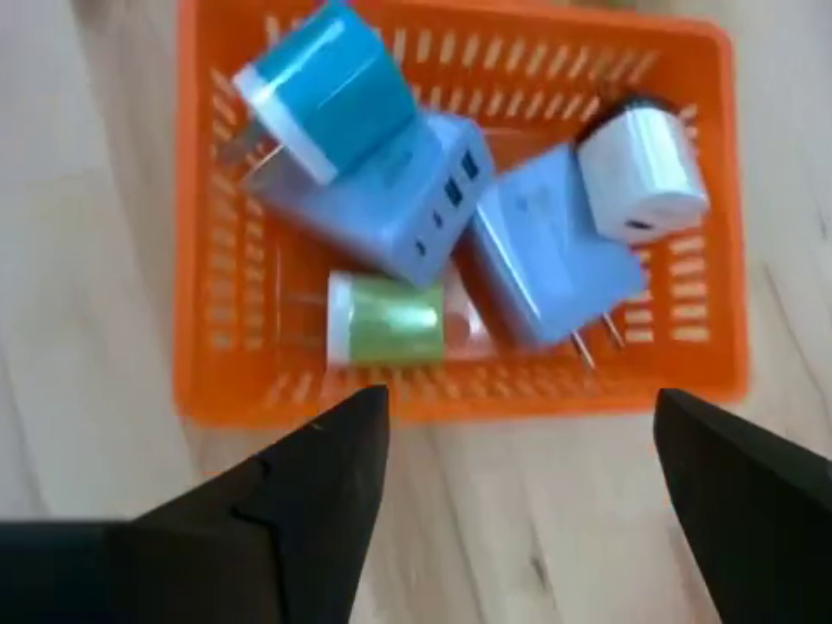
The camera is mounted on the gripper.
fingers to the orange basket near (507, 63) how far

118 millimetres.

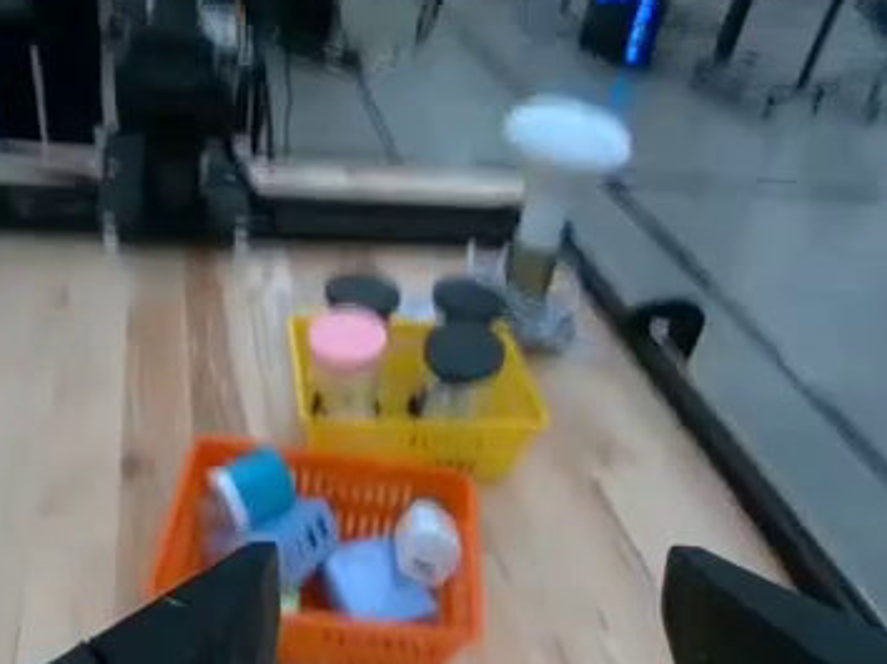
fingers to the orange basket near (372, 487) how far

351 millimetres.

